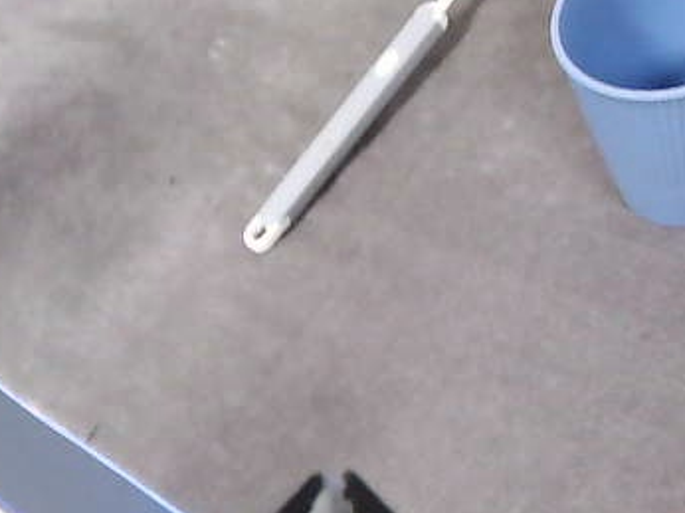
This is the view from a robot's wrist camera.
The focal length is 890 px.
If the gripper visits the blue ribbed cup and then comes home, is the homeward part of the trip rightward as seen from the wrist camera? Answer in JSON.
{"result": "no"}
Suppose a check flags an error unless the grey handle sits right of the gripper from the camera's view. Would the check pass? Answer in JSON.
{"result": "yes"}
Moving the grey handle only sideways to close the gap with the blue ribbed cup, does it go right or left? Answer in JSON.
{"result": "right"}
